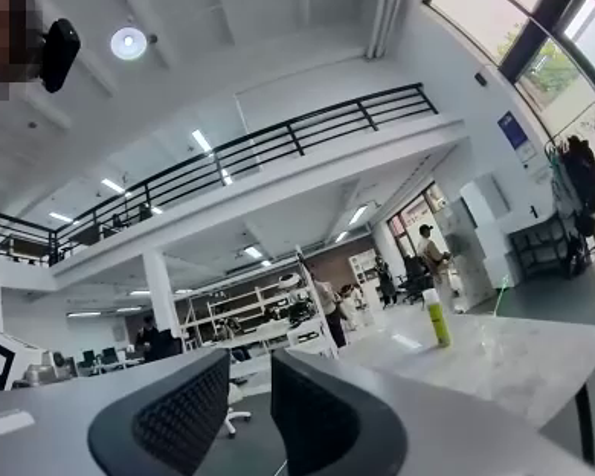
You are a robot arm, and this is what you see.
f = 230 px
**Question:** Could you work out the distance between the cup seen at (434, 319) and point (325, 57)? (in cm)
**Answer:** 482 centimeters

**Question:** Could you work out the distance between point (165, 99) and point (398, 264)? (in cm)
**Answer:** 691 centimeters

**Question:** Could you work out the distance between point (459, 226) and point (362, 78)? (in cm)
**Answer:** 321 centimeters

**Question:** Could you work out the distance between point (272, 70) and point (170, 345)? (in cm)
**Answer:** 496 centimeters

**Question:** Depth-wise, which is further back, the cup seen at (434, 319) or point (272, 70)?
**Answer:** Point (272, 70)

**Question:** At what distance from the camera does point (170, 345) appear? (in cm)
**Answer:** 258 centimeters

